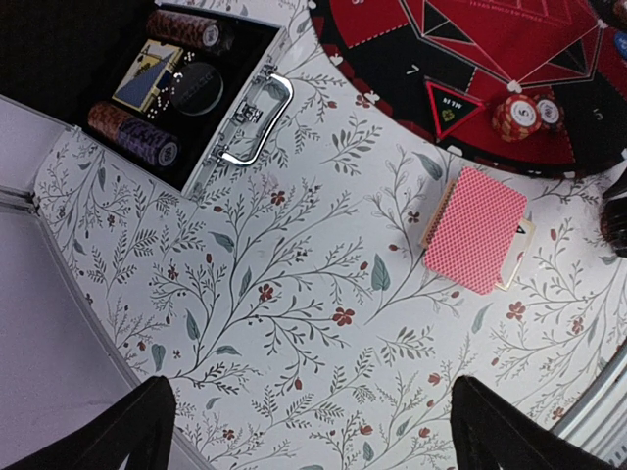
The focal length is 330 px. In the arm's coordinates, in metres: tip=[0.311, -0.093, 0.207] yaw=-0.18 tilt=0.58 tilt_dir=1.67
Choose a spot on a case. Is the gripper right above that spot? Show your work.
Case: at (69, 53)
Going straight down, the gripper lands at: (352, 311)
Error right in the image ≈ -0.295 m
Error up in the image ≈ 0.270 m
Image right, in the arm's axes = (cos(yaw), sin(yaw)) = (cos(-0.18), sin(-0.18)) = (0.984, -0.179)
Image up, in the arm's axes = (-sin(yaw), cos(yaw)) = (0.179, 0.984)
Move = error right × image right + error up × image up = -0.295 × (0.984, -0.179) + 0.270 × (0.179, 0.984) = (-0.242, 0.318) m
New position = tip + move = (0.311, -0.093) + (-0.242, 0.318) = (0.069, 0.225) m
Length of the move = √((-0.242)² + 0.318²) = 0.400 m
Lined up (within 0.02 m)? 0.400 ≥ 0.02, so no
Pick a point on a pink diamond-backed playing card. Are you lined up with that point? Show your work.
Pink diamond-backed playing card: at (475, 232)
Going straight down, the gripper lands at: (352, 311)
Error right in the image ≈ 0.103 m
Error up in the image ≈ 0.065 m
Image right, in the arm's axes = (cos(yaw), sin(yaw)) = (cos(-0.18), sin(-0.18)) = (0.984, -0.179)
Image up, in the arm's axes = (-sin(yaw), cos(yaw)) = (0.179, 0.984)
Move = error right × image right + error up × image up = 0.103 × (0.984, -0.179) + 0.065 × (0.179, 0.984) = (0.113, 0.046) m
New position = tip + move = (0.311, -0.093) + (0.113, 0.046) = (0.424, -0.047) m
Length of the move = √(0.113² + 0.046²) = 0.122 m
Lined up (within 0.02 m)? 0.122 ≥ 0.02, so no
